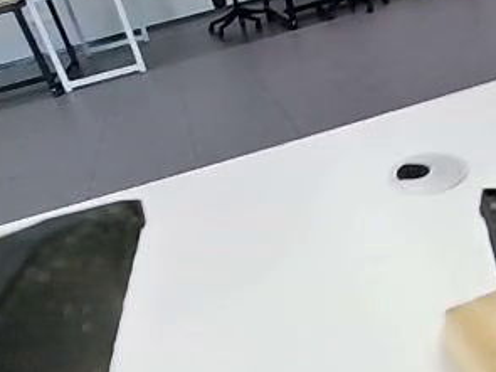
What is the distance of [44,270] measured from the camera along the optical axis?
7.0 cm

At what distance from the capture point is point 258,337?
0.980ft

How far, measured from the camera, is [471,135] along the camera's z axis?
46.0cm

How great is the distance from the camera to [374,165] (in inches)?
17.64

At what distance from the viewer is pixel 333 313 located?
11.91 inches

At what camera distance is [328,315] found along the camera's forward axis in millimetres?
302

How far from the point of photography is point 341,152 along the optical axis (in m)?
0.483

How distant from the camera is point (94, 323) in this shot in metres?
0.083

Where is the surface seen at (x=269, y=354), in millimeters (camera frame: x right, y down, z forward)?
(13, 95, 286)

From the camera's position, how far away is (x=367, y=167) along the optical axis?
1.479 ft
